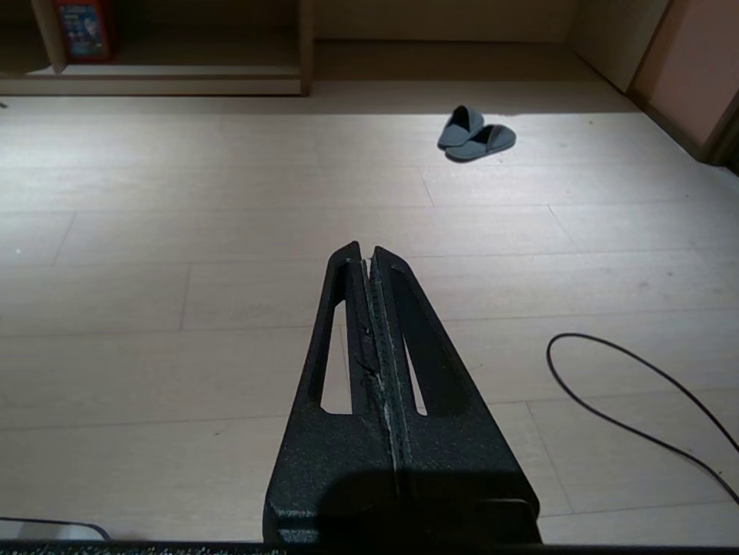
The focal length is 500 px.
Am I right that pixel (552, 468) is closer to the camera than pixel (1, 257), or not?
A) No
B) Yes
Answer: B
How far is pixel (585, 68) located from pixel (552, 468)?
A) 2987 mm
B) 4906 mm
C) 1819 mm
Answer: C
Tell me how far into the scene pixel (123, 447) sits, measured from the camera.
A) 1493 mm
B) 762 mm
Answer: B
